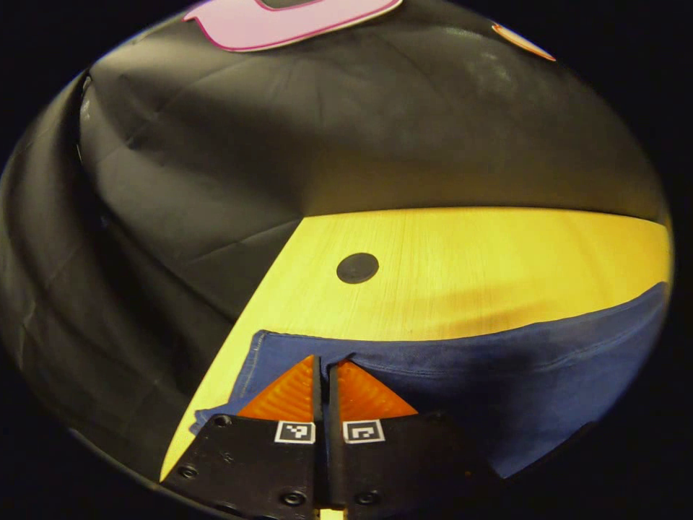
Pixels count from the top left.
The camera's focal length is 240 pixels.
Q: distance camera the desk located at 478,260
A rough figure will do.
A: 0.25 m
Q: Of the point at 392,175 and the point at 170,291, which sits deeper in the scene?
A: The point at 170,291
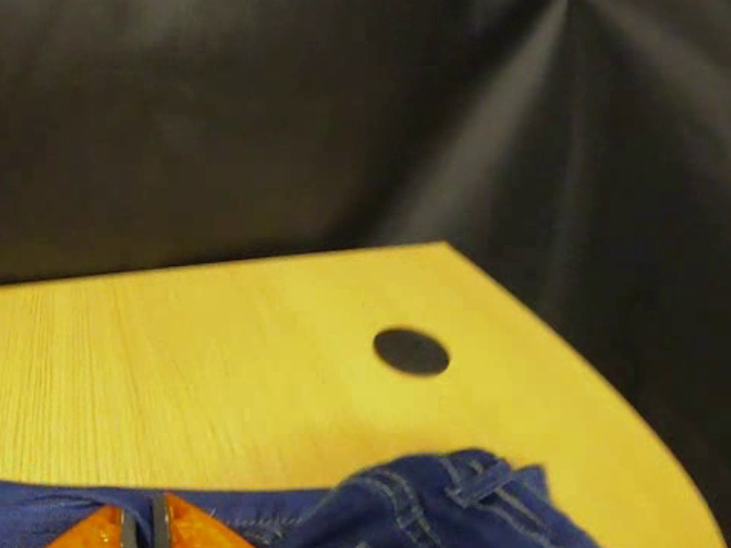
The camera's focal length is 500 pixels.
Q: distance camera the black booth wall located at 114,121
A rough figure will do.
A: 0.29 m
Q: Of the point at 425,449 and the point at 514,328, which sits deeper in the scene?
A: The point at 514,328
